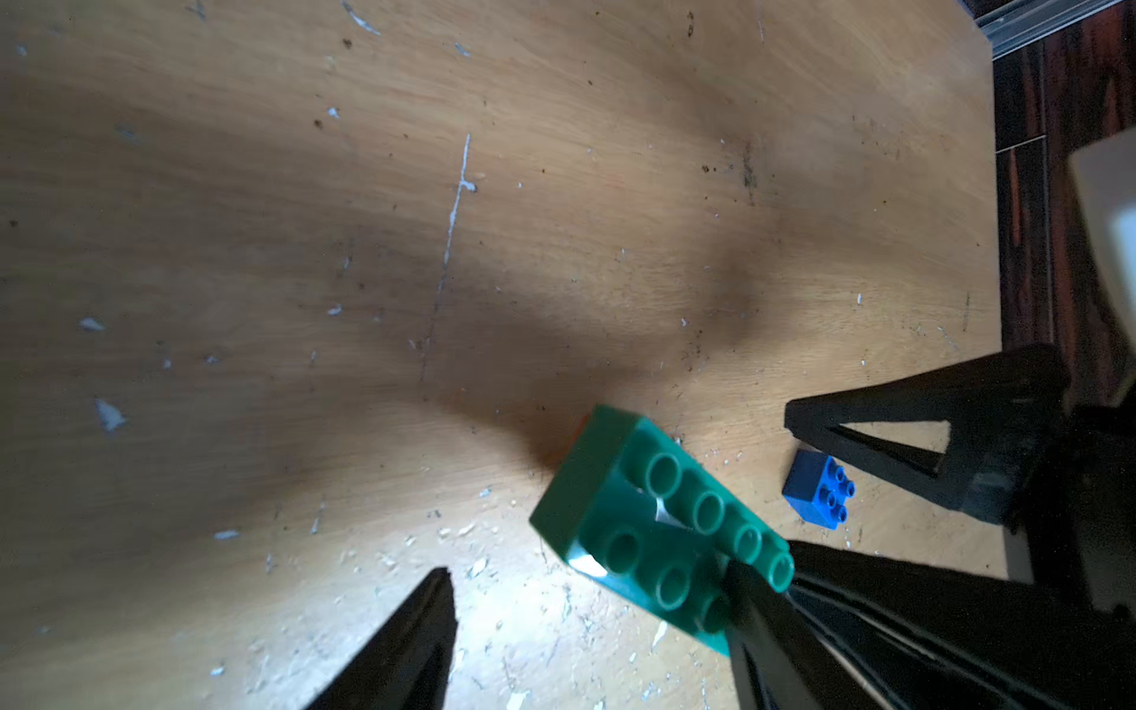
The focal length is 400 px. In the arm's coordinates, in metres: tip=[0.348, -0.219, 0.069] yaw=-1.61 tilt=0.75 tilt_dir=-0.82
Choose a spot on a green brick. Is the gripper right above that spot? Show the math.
Green brick: at (633, 513)
Going straight down, the gripper lands at: (490, 512)
Gap right in the picture ≈ 0.004 m
Gap up in the picture ≈ 0.018 m
Picture right, in the arm's axes = (cos(yaw), sin(yaw)) = (cos(-1.61), sin(-1.61)) = (-0.039, -0.999)
Picture up, in the arm's axes = (-sin(yaw), cos(yaw)) = (0.999, -0.039)
Move = gap right × picture right + gap up × picture up = 0.004 × (-0.039, -0.999) + 0.018 × (0.999, -0.039) = (0.018, -0.005) m
Target = tip + move = (0.348, -0.219) + (0.018, -0.005) = (0.366, -0.224) m
Length of the move = √(0.018² + (-0.005)²) = 0.019 m
Lined up (within 0.02 m)? 0.019 < 0.02, so yes
